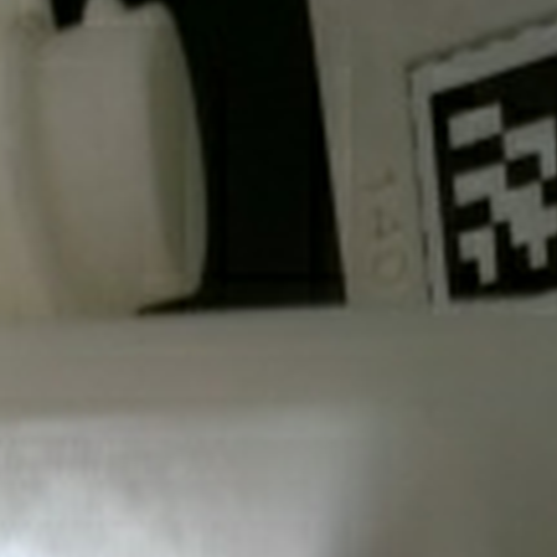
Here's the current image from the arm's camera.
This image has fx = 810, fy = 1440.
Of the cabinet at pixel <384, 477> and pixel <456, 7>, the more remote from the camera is pixel <456, 7>.
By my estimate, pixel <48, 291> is 9.7 cm from the camera.
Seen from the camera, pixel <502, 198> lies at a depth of 11.5 cm.
